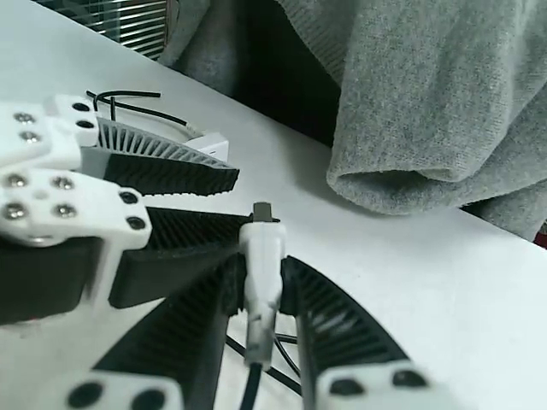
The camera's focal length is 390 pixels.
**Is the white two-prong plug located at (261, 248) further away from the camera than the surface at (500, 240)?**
Nope

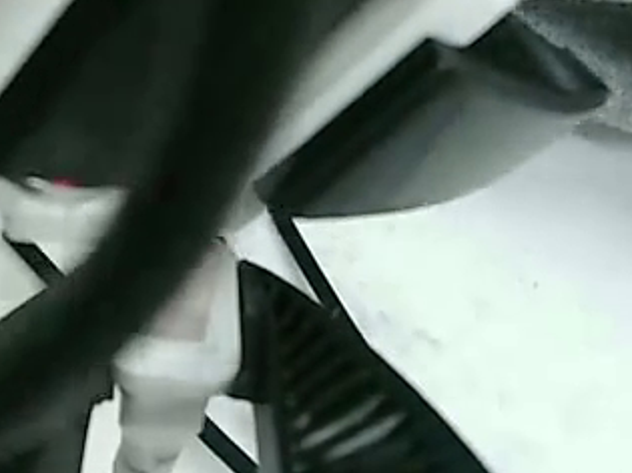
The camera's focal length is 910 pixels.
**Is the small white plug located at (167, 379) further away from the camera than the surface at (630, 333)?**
Nope

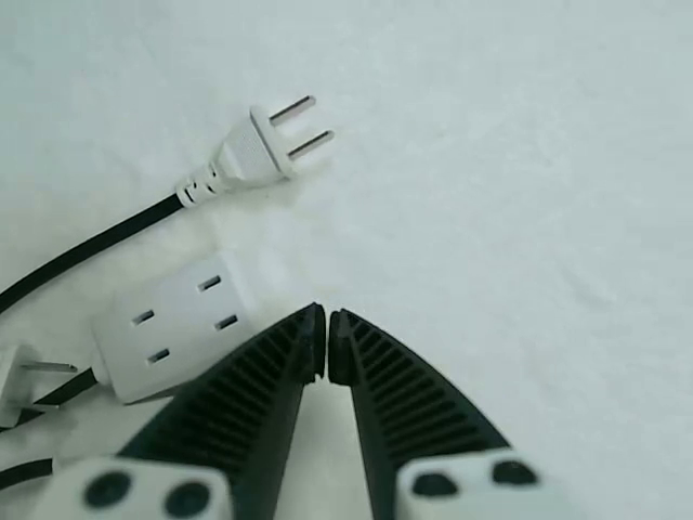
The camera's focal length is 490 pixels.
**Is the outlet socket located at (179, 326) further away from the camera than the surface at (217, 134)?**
Nope

